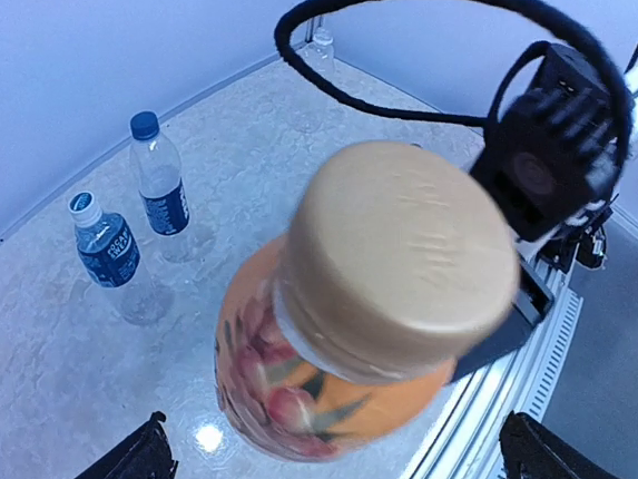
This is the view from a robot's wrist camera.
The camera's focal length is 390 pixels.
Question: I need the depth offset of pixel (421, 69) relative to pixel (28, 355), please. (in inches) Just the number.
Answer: 17.8

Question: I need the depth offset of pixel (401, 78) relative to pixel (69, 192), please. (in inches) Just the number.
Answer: 13.3

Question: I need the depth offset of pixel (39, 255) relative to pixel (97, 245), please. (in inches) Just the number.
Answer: 6.6

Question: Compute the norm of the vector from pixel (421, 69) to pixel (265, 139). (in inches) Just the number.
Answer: 17.7

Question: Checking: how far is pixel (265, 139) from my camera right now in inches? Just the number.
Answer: 28.1

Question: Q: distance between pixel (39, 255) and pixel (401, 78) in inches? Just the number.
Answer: 35.1

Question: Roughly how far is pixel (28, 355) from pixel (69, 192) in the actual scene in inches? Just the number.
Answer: 11.8

